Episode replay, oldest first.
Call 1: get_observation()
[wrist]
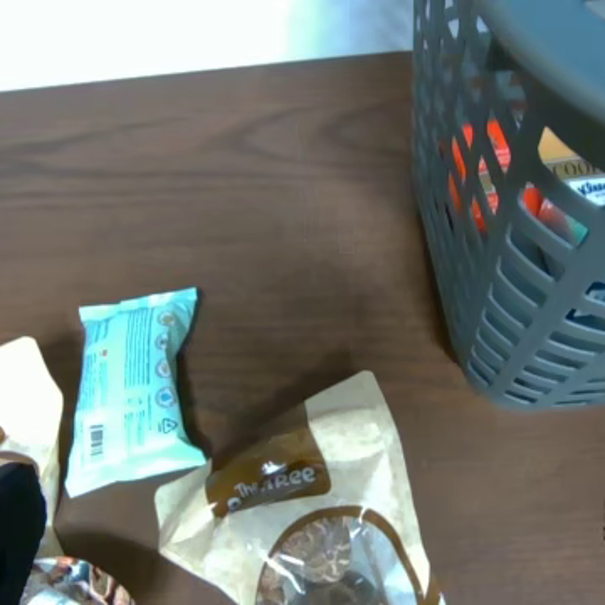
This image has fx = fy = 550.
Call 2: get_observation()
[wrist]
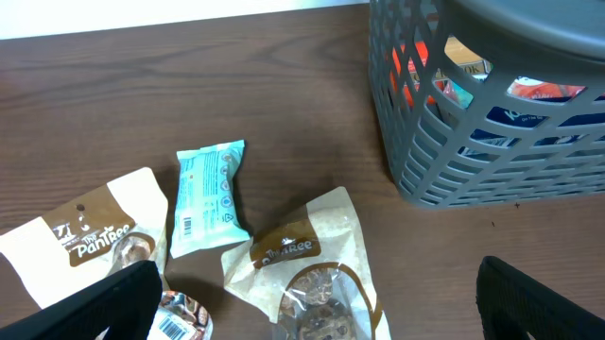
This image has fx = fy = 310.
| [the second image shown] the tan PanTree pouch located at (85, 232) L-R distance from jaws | 8.9 in left |
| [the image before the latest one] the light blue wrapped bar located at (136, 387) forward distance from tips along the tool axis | 8.3 in |
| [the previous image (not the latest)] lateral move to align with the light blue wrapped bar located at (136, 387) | 4.0 in left |
